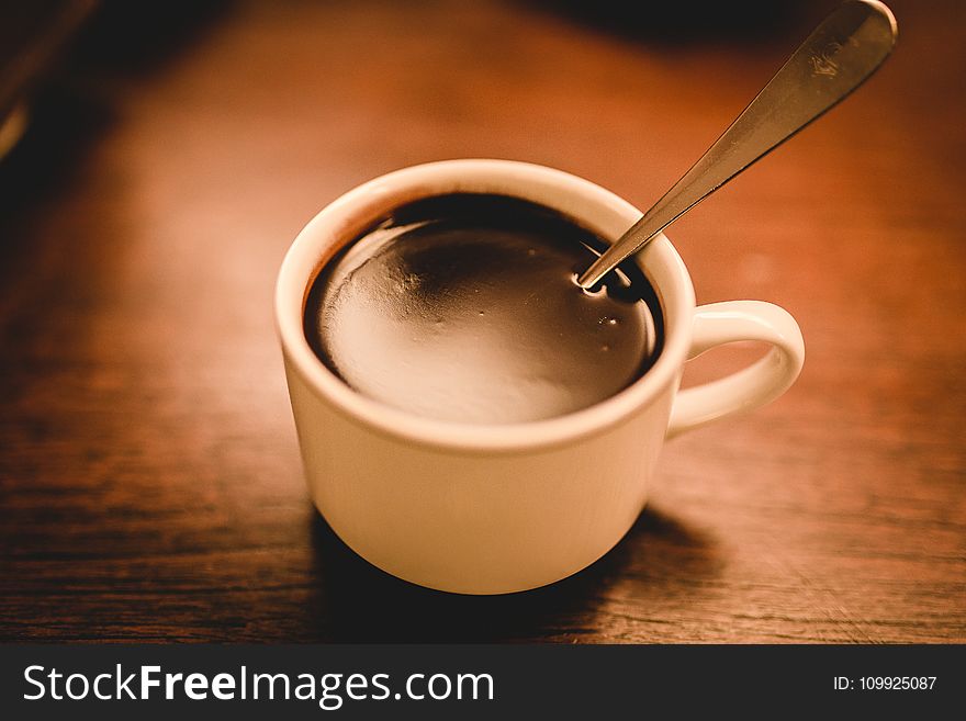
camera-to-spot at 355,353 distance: 9.9 in
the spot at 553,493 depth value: 9.2 in
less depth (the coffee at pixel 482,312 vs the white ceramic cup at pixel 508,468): the white ceramic cup
